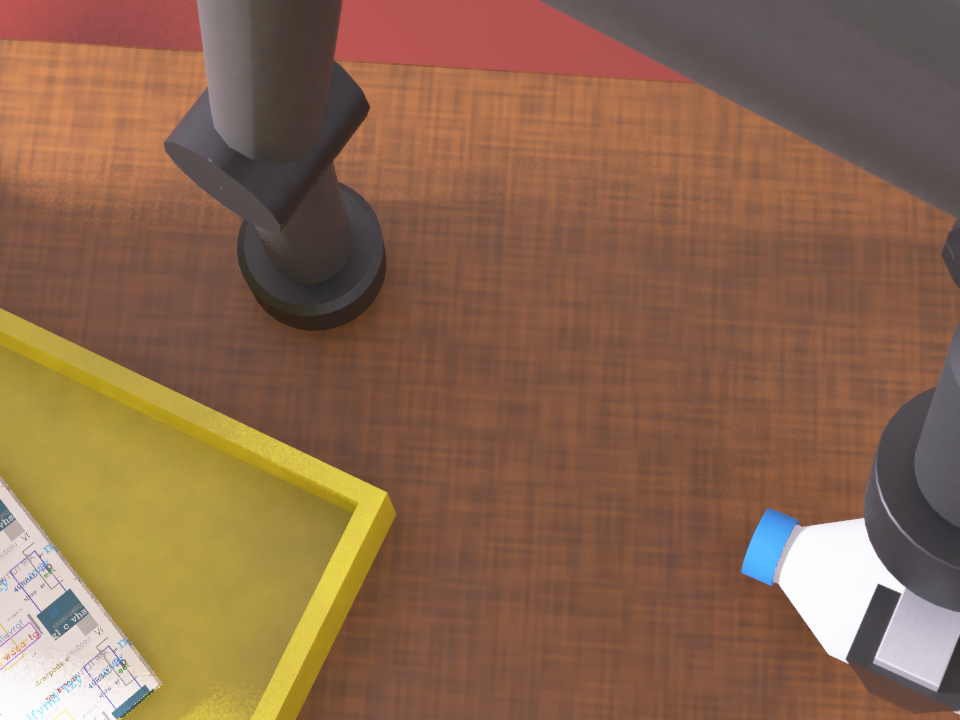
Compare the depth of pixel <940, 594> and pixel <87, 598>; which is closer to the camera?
pixel <940, 594>
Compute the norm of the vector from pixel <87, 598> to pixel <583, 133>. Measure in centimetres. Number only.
33.2
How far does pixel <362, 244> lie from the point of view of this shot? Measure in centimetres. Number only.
61.4
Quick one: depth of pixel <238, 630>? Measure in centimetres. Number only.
60.2
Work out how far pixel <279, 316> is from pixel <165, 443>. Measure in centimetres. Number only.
8.2
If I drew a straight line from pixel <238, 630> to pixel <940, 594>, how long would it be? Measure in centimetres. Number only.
32.2
